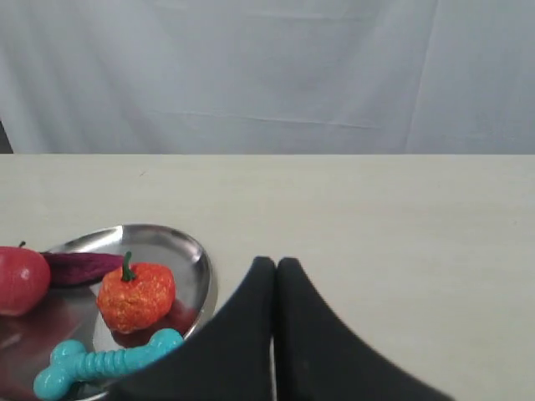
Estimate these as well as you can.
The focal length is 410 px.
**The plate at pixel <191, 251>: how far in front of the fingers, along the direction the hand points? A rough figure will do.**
roughly 37 centimeters

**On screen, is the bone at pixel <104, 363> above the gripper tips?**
no

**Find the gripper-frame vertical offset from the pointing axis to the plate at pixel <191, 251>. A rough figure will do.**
19 centimeters down

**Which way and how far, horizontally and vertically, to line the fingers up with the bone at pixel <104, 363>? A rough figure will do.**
15 centimeters left, 21 centimeters down

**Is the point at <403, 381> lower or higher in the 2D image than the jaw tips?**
lower

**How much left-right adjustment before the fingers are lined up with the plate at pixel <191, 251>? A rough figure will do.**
9 centimeters left

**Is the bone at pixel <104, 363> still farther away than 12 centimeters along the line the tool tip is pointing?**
yes

